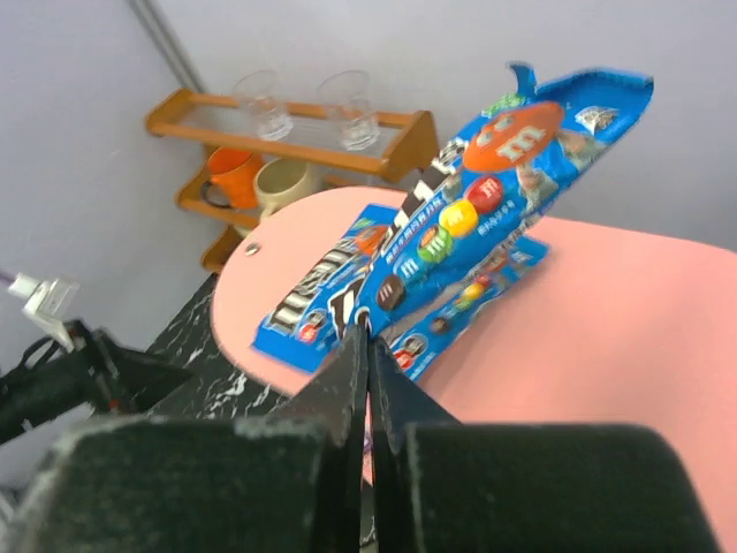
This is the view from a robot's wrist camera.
Input: What depth does the camera see the spot at pixel (451,222) at?
Output: Roughly 12.9 centimetres
Input: Which is farther out, the spot at pixel (2,256) or the spot at pixel (640,166)?
Output: The spot at pixel (2,256)
Input: Now find how far the spot at pixel (447,98) is from the spot at pixel (266,358).
Output: Roughly 44.1 centimetres
Input: Let me know the depth of the spot at pixel (447,98).
Output: Roughly 58.7 centimetres
Input: Is the spot at pixel (344,45) at less than 20 centimetres from the camera? Reply YES or NO.
Output: NO
Input: Along the viewing direction, how far away is the spot at pixel (266,37)?
Output: Roughly 66.1 centimetres
